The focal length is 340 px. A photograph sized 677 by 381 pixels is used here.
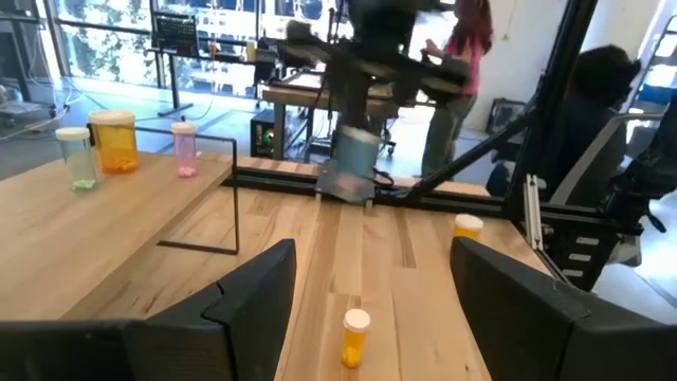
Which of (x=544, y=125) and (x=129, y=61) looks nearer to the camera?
(x=544, y=125)

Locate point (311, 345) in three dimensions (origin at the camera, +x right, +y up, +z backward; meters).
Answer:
(-0.034, -0.172, -0.388)

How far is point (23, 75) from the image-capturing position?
349.5 cm

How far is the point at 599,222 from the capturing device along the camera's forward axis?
0.746 metres

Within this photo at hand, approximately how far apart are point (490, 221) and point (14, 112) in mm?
4409

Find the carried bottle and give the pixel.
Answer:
[354, 162]

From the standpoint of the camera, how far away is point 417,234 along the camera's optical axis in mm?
649

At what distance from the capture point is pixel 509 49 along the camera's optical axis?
467.2 centimetres

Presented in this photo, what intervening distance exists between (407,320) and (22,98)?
4750 millimetres

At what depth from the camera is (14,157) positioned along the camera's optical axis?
8.998ft

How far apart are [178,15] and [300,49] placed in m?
4.409

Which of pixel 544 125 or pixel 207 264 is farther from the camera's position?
pixel 544 125

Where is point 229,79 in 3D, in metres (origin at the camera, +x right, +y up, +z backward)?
(-1.422, 1.439, -4.308)

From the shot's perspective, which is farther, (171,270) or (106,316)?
(171,270)

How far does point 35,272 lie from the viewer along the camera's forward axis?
9.34 inches

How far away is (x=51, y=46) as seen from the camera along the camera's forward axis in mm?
3761

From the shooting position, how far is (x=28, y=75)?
11.793ft

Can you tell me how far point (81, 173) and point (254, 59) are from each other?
3.526 metres
